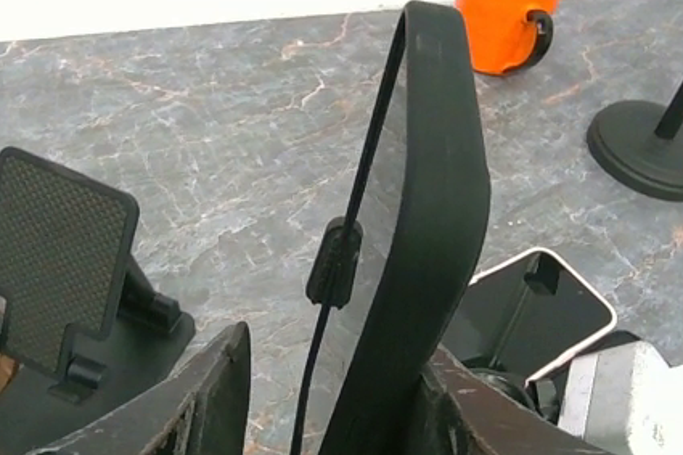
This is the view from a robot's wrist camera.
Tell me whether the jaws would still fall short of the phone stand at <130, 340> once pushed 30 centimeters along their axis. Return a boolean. False
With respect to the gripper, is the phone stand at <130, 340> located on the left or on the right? Left.
